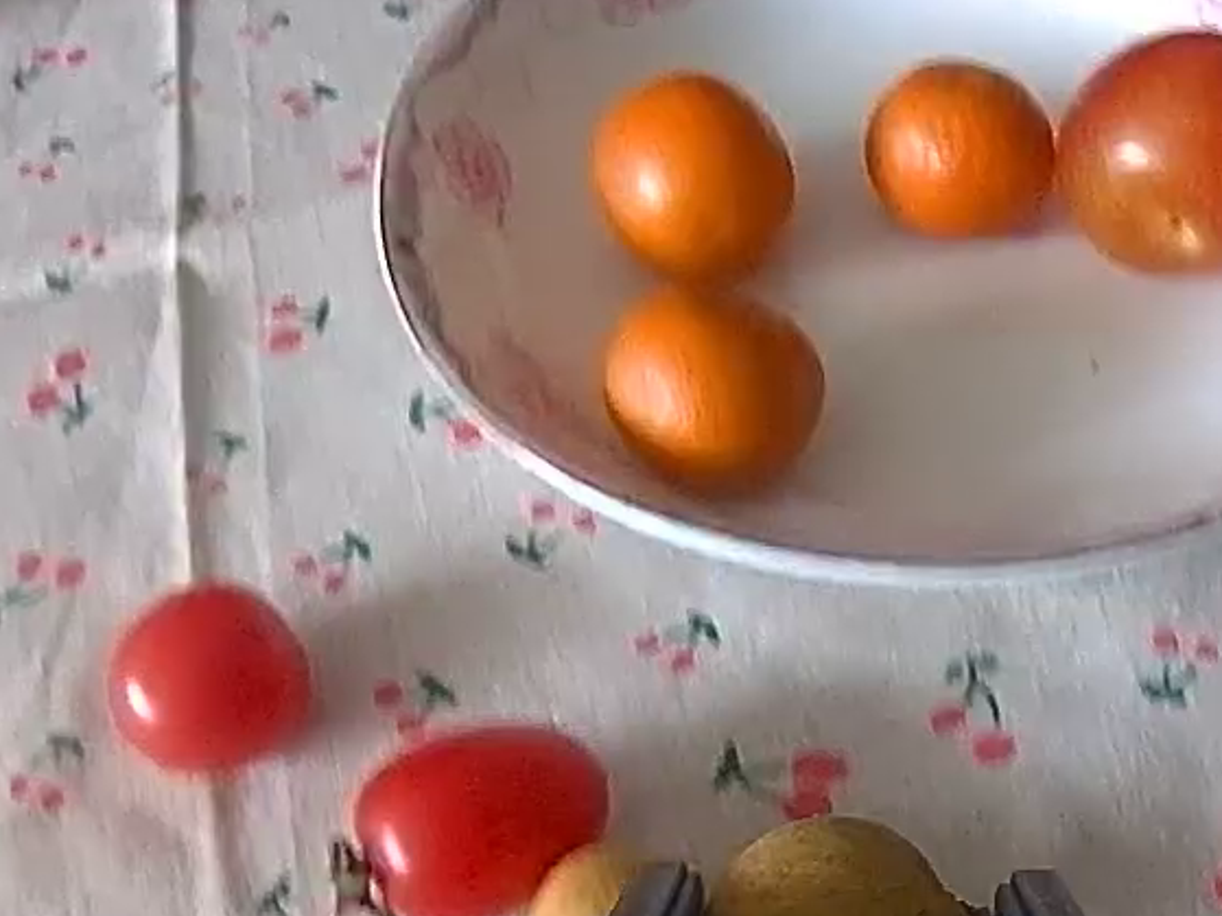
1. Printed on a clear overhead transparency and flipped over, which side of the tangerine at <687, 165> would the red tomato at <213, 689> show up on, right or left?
right
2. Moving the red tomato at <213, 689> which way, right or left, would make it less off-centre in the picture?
right
